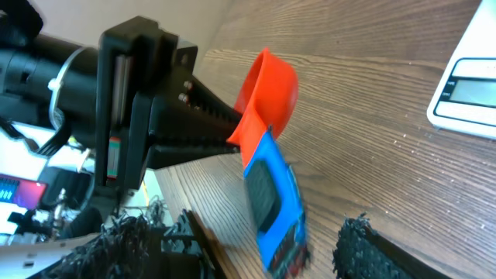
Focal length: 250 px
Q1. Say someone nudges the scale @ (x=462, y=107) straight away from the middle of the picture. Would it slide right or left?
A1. right

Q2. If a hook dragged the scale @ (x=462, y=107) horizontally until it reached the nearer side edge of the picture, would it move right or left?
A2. right

